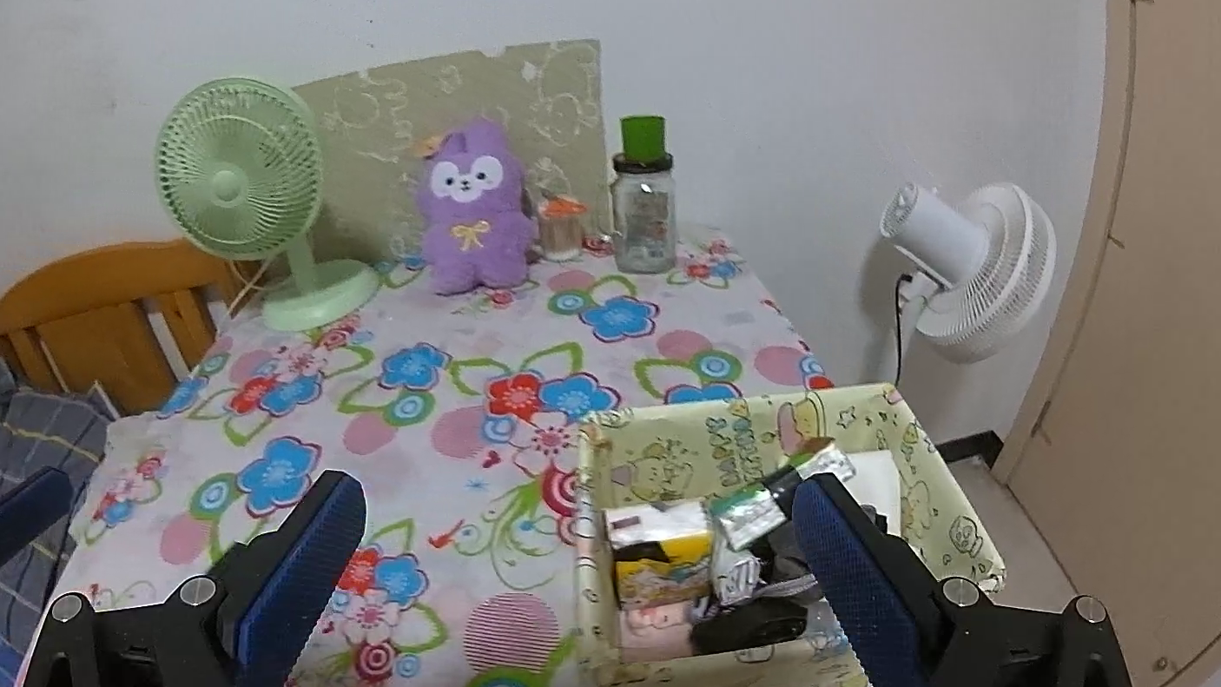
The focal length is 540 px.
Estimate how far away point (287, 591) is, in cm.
7.4
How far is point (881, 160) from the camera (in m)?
0.738
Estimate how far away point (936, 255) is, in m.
0.633
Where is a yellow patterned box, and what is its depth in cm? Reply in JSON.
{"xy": [690, 451], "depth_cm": 30.4}
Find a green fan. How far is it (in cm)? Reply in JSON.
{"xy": [241, 172], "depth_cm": 46.5}
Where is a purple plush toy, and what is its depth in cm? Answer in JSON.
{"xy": [478, 235], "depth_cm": 62.9}
